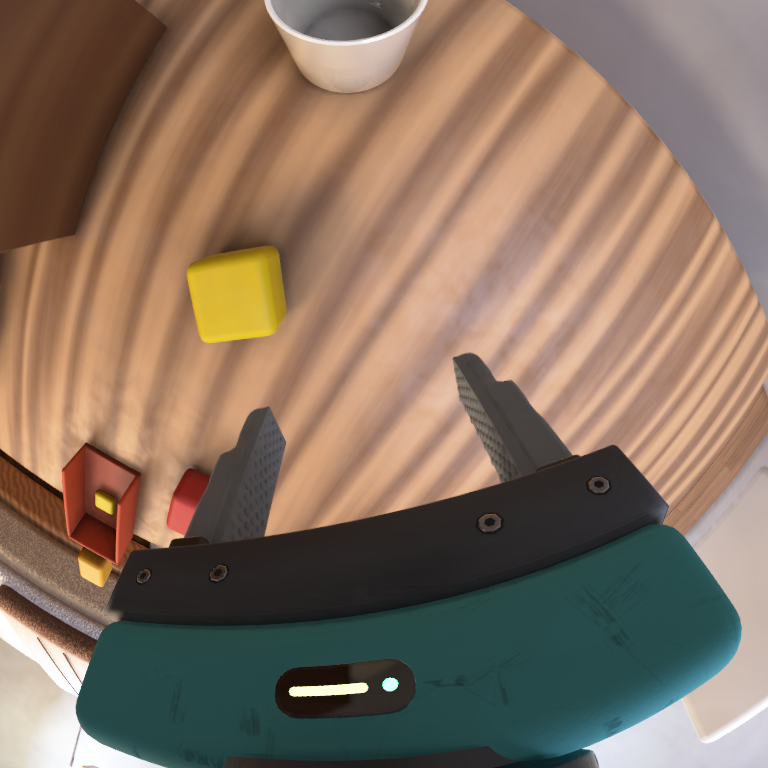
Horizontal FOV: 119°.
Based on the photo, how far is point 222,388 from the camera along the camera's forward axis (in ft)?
1.008

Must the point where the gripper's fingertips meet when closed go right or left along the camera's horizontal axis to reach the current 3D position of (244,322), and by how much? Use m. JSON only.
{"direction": "left", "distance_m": 0.085}

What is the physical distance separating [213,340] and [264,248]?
0.073 m

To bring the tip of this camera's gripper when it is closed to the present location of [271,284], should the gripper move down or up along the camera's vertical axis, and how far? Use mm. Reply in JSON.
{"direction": "up", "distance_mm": 73}

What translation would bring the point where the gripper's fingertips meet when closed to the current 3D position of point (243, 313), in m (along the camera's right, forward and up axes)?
(-0.085, 0.078, 0.054)

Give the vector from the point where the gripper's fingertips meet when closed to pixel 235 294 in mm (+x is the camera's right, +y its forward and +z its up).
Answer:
(-89, 72, 66)

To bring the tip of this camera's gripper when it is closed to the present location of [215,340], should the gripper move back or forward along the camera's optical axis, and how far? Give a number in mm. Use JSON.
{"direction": "forward", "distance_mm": 86}

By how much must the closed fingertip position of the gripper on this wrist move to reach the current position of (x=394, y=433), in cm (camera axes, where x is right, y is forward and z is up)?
(1.8, 18.7, -3.8)

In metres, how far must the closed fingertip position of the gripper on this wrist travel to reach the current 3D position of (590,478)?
0.105

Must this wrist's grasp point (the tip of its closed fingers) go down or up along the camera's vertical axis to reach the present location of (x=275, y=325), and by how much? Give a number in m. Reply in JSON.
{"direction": "up", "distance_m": 0.047}

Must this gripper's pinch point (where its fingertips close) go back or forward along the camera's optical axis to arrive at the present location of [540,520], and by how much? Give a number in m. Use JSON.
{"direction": "back", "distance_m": 0.099}

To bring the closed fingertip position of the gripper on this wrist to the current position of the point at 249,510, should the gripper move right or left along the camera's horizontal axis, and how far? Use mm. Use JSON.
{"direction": "left", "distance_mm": 34}

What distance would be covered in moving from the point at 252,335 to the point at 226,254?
0.060 meters

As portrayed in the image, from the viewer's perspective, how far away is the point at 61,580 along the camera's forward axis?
0.967 metres

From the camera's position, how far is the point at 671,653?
2.6 centimetres

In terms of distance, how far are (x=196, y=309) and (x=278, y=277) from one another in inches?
2.48

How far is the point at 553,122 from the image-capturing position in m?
0.224

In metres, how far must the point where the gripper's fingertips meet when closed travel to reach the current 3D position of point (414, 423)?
0.190

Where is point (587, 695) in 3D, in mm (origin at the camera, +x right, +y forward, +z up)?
(23, 27, -36)

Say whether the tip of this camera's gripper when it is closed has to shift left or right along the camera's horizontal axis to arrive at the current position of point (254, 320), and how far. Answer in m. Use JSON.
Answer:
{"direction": "left", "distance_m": 0.078}
